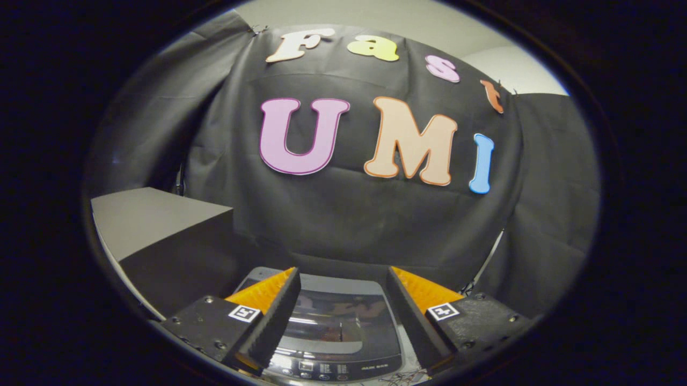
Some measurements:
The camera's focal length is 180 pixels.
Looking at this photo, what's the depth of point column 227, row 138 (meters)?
0.362 meters
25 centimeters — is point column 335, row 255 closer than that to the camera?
No
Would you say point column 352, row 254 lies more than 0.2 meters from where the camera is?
Yes
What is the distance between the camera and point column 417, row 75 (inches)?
12.5 inches
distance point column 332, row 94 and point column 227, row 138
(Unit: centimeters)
30.0 centimeters
